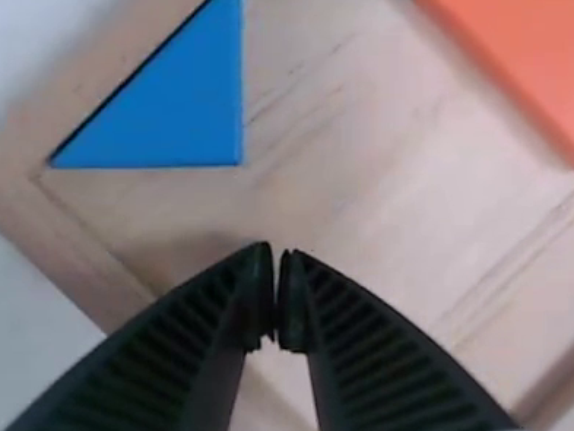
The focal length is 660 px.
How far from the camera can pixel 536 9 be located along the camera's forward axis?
11.7cm

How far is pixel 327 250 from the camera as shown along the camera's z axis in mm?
125

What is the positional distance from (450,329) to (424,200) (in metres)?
0.03

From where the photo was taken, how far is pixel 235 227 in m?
0.12

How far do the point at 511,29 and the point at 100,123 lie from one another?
0.08 metres

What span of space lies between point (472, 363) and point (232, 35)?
0.252ft

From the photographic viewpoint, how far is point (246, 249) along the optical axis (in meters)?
0.12

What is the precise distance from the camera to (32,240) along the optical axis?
11.8 cm

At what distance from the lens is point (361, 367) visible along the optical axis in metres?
0.10

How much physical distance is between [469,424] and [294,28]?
75 millimetres

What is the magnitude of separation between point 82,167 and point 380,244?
0.185 feet

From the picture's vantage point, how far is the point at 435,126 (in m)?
0.12

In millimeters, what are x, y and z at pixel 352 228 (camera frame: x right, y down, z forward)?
(13, 2, 125)

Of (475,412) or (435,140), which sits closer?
(475,412)

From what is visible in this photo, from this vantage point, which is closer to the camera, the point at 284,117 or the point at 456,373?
the point at 456,373

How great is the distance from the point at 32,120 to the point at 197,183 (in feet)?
0.10

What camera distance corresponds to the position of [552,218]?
12.8cm

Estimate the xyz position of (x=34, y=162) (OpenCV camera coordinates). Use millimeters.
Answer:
(-45, -9, 117)

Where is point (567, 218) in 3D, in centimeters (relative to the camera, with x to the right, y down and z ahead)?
(5.5, 0.1, 12.8)

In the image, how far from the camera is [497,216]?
12.7cm
